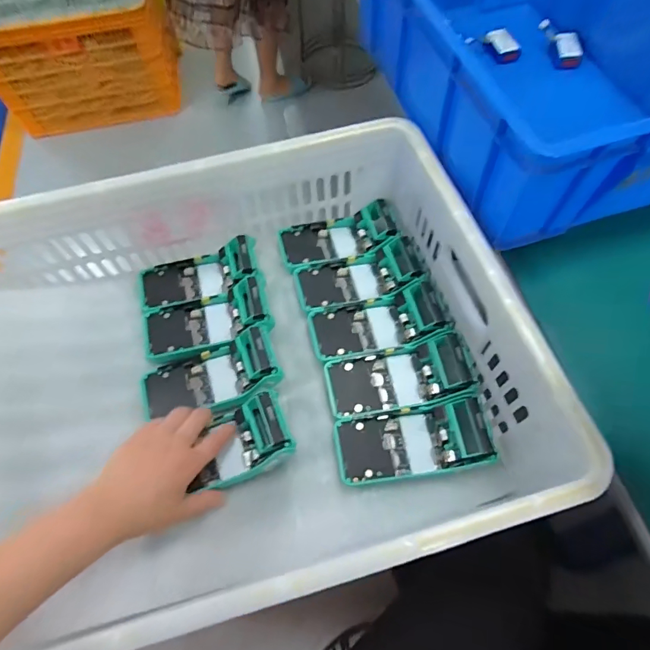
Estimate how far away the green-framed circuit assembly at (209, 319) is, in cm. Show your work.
Opposite edges: (147, 345), (266, 298)
Real size ~ 17.1 cm
Size in pixels = sqrt((266 - 147)**2 + (345 - 298)**2) = 128 px
Focal length ~ 420 px
Depth = focal length * real size / size in pixels = 420 * 17.1 / 128 = 56.1 cm
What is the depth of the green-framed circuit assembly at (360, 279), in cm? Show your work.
Opposite edges: (300, 297), (420, 258)
Real size ~ 17.3 cm
Size in pixels = sqrt((420 - 300)**2 + (297 - 258)**2) = 126 px
Depth = focal length * real size / size in pixels = 420 * 17.3 / 126 = 57.7 cm
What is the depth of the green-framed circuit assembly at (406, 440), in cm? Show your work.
Opposite edges: (337, 461), (489, 428)
Real size ~ 17.5 cm
Size in pixels = sqrt((489 - 337)**2 + (461 - 428)**2) = 156 px
Depth = focal length * real size / size in pixels = 420 * 17.5 / 156 = 47.1 cm
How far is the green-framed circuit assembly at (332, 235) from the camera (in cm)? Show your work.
Opposite edges: (282, 255), (394, 220)
Real size ~ 16.8 cm
Size in pixels = sqrt((394 - 282)**2 + (255 - 220)**2) = 117 px
Depth = focal length * real size / size in pixels = 420 * 16.8 / 117 = 60.3 cm
